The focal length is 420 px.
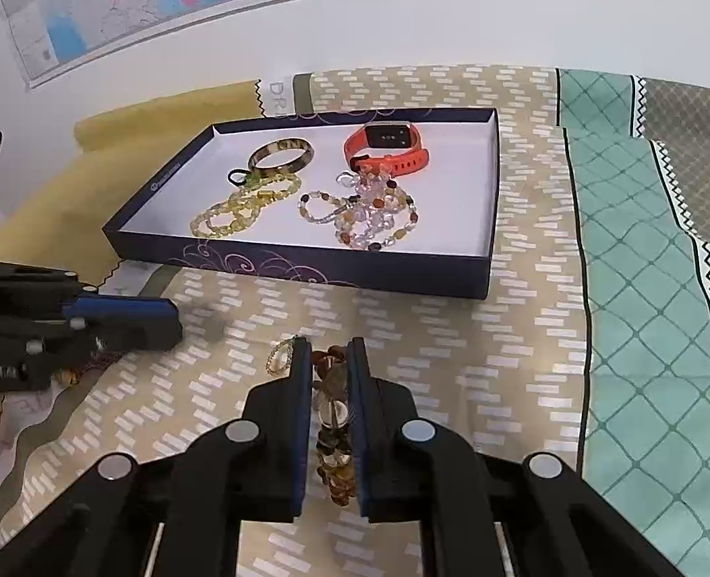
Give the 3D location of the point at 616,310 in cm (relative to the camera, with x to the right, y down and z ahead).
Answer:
(14.4, 1.6, 19.6)

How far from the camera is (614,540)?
5.1cm

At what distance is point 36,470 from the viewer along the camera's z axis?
17.4 cm

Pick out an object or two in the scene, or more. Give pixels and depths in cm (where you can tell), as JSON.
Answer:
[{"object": "teal quilt", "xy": [653, 285], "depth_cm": 19.8}, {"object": "small gold-green ring", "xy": [280, 356]}, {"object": "brown bangle", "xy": [280, 155]}, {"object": "brown-and-clear bead bracelet", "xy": [334, 434]}, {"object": "dark blue box", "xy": [485, 245]}, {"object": "orange watch", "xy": [387, 148]}]

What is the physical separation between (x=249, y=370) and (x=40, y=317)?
0.122 metres

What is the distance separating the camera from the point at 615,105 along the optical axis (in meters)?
0.328

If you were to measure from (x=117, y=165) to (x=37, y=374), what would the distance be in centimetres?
45.9

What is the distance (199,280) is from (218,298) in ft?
0.097

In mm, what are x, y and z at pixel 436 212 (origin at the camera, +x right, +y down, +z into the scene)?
(57, -52, 282)

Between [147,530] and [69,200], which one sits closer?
[147,530]

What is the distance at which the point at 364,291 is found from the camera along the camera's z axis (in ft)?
0.808

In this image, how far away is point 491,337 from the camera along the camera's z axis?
0.205m

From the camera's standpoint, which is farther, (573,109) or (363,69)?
(363,69)

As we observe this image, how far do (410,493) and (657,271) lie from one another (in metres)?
0.220

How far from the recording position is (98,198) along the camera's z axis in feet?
1.370

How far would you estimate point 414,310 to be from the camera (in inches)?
9.00

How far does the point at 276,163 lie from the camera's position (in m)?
0.369
